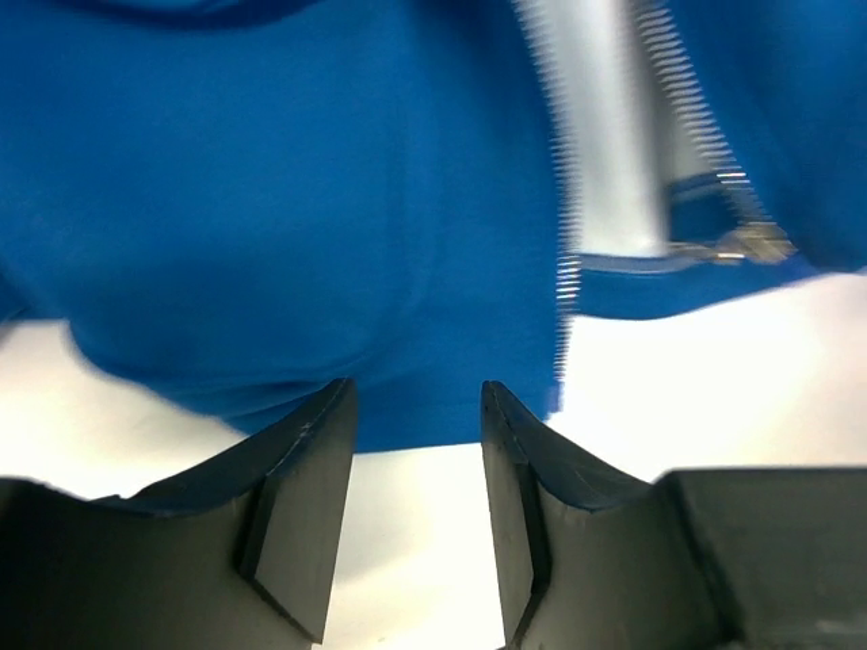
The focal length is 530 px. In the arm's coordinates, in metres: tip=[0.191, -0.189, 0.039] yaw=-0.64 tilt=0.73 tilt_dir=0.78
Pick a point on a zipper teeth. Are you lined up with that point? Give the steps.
Zipper teeth: pixel (556, 75)
Spot straight below the gripper: (406, 359)
Error right in the image ≈ 0.051 m
Error up in the image ≈ 0.095 m
Image right, in the arm's axes = (cos(yaw), sin(yaw)) = (cos(-0.64), sin(-0.64)) = (0.802, -0.597)
Image up, in the arm's axes = (-sin(yaw), cos(yaw)) = (0.597, 0.802)
Move = error right · image right + error up · image up = 0.051 · (0.802, -0.597) + 0.095 · (0.597, 0.802) = (0.098, 0.046) m
Goal = tip + move = (0.191, -0.189) + (0.098, 0.046) = (0.289, -0.143) m
Length of the move = √(0.098² + 0.046²) = 0.108 m
Lined up (within 0.02 m)? 0.108 ≥ 0.02, so no
